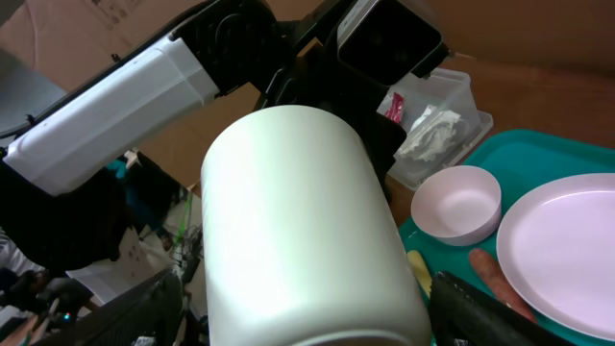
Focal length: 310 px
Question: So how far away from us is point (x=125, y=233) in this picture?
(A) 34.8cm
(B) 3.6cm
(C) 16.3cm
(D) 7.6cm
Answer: (A) 34.8cm

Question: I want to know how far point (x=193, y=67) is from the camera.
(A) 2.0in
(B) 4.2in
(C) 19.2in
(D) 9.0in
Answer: (D) 9.0in

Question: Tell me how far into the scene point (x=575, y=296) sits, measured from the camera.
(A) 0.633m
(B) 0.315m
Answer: (B) 0.315m

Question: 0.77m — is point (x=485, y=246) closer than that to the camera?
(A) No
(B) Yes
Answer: (B) Yes

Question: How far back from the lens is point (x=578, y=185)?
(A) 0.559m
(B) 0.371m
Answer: (B) 0.371m

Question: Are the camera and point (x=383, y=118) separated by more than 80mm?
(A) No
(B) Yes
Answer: (B) Yes

